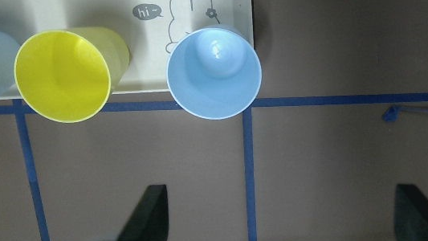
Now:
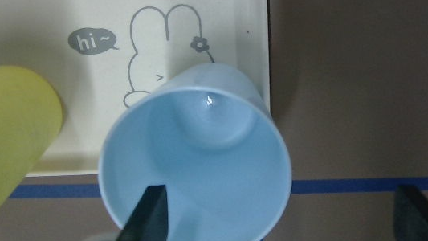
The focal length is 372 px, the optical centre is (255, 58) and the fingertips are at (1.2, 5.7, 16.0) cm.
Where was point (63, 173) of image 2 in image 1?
[132, 92]
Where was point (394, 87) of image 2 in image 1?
[330, 40]
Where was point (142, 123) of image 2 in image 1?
[182, 56]
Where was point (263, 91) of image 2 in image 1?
[250, 40]
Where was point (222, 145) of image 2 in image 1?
[227, 74]
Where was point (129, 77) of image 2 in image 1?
[169, 34]
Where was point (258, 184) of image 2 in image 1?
[246, 88]
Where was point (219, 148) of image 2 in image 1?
[225, 76]
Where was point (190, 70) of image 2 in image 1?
[206, 27]
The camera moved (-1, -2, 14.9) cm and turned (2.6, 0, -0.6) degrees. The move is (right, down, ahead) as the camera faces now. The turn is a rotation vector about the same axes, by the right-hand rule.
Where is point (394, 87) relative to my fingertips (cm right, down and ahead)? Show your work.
In image 1: (330, 40)
Lens distortion: small
With the camera's turn undone = (330, 40) rotated by (-2.6, 0, 0.6) degrees = (330, 58)
Disparity in x = 330 − 394 = -64 px
Pixels from centre = 330 − 255 = 75 px
Depth = (focal length × move right − pixels from centre × move ahead) ÷ disparity = (372 × (-1) − 75 × 14.9) ÷ (-64) = (-372 − 1117.5) ÷ (-64) = -1489.5 ÷ (-64) = 23.3 cm
Right of the camera = (x − centre x) × depth ÷ focal length = (394 − 255) × 23.3 ÷ 372 = 8.7 cm
Down from the camera = (y − centre y) × depth ÷ focal length = (87 − 58) × 23.3 ÷ 372 = 1.8 cm
Offset = (right, down, depth) − fingertips = (8.7, 1.8, 23.3) − (1.2, 5.7, 16.0) = (7.5, -3.9, 7.3) cm
If I closed now, would that point be between the fingertips? no
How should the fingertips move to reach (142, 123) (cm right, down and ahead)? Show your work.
In image 1: (182, 56)
Lens distortion: small
With the camera's turn undone = (182, 56) rotated by (-2.6, 0, 0.6) degrees = (182, 72)
Disparity in y = 72 − 123 = -51 px
Pixels from centre = 72 − 58 = 14 px
Depth = (focal length × move down − pixels from centre × move ahead) ÷ disparity = (372 × (-2) − 14 × 14.9) ÷ (-51) = (-744 − 208.6) ÷ (-51) = -952.6 ÷ (-51) = 18.7 cm
Right of the camera = (x − centre x) × depth ÷ focal length = (142 − 255) × 18.7 ÷ 372 = -5.7 cm
Down from the camera = (y − centre y) × depth ÷ focal length = (123 − 58) × 18.7 ÷ 372 = 3.3 cm
Offset = (right, down, depth) − fingertips = (-5.7, 3.3, 18.7) − (1.2, 5.7, 16.0) = (-6.9, -2.4, 2.7) cm
If I closed now, would that point be between the fingertips? no
